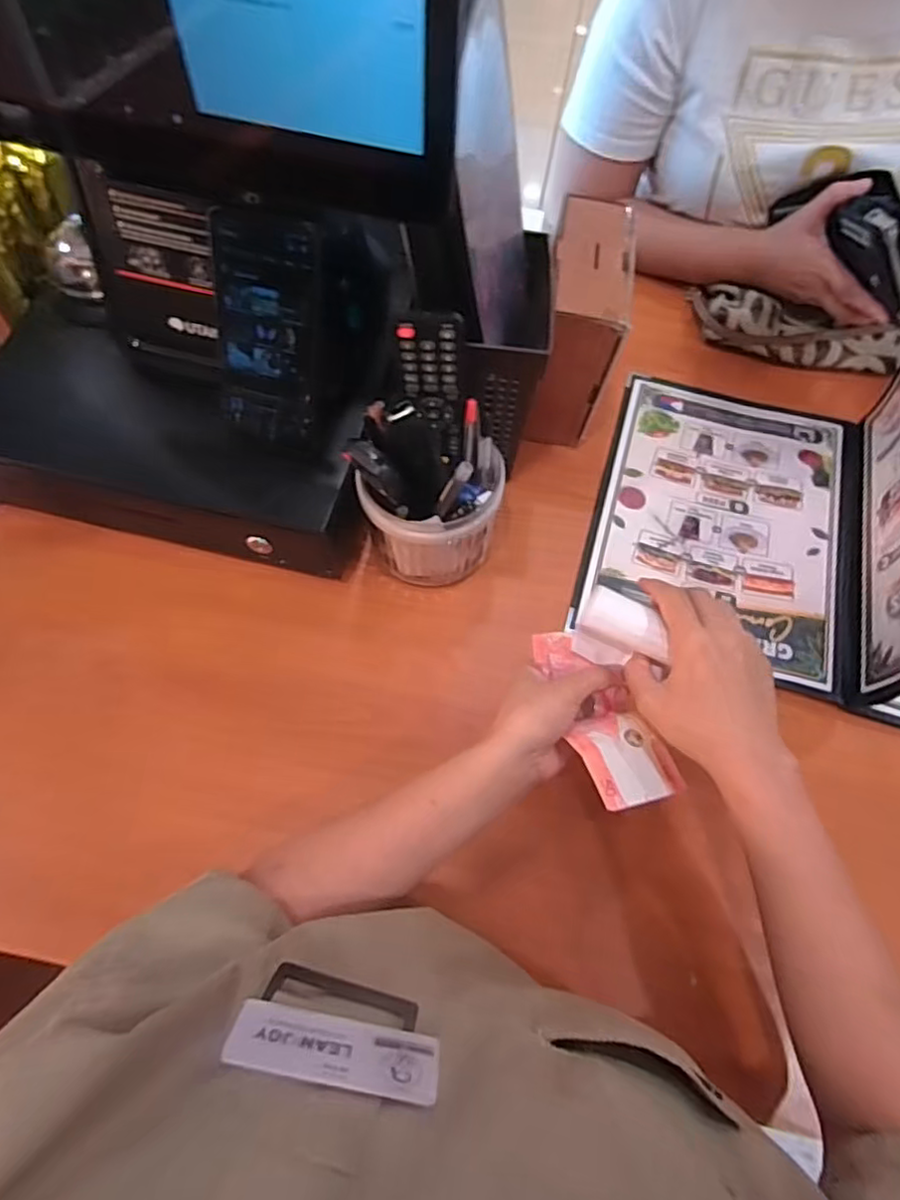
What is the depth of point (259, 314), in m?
0.444
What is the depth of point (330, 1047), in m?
0.225
